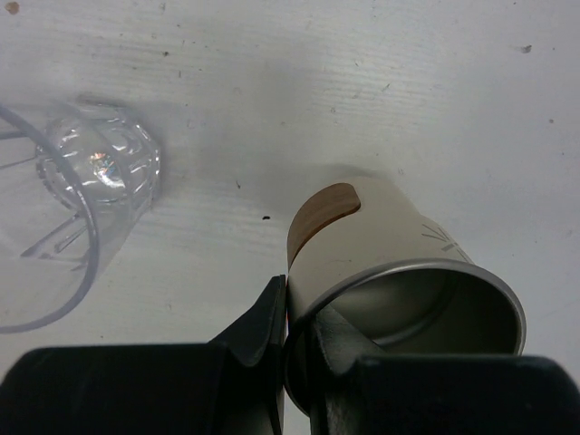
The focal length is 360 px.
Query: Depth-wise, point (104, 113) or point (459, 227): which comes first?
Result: point (104, 113)
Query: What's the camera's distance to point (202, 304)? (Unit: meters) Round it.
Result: 0.22 metres
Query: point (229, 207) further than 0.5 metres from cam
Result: no
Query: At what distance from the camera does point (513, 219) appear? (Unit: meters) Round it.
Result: 0.20 metres
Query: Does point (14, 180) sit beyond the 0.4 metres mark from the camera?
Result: no
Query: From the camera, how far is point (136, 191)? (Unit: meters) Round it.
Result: 0.19 metres
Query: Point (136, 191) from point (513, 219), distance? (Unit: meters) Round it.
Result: 0.21 metres
